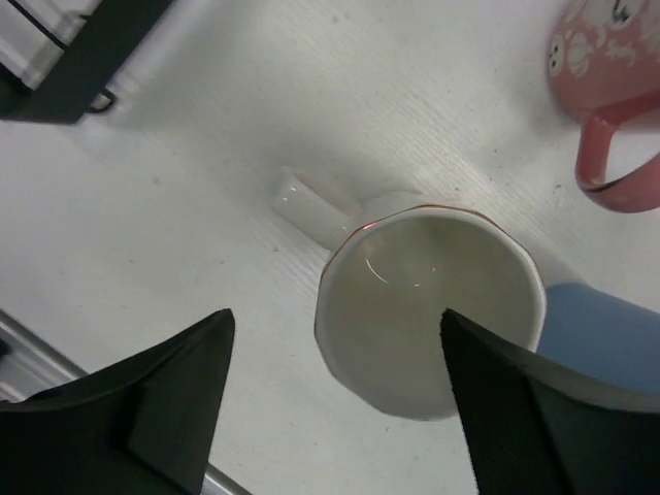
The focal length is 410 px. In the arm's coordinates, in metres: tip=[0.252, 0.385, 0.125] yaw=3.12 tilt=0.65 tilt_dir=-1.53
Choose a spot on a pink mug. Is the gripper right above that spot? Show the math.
Pink mug: at (603, 56)
Where the gripper would land: (334, 302)
Gap right in the picture ≈ 0.112 m
Gap up in the picture ≈ 0.094 m
Picture right, in the arm's axes = (cos(yaw), sin(yaw)) = (cos(3.12), sin(3.12)) = (-1.000, 0.022)
Picture up, in the arm's axes = (-sin(yaw), cos(yaw)) = (-0.022, -1.000)
Move = gap right * picture right + gap up * picture up = 0.112 * (-1.000, 0.022) + 0.094 * (-0.022, -1.000) = (-0.114, -0.092) m
Goal = tip + move = (0.252, 0.385) + (-0.114, -0.092) = (0.138, 0.293) m
Length of the move = sqrt((-0.114)^2 + (-0.092)^2) = 0.146 m
Lined up (within 0.02 m)? 0.146 >= 0.02, so no
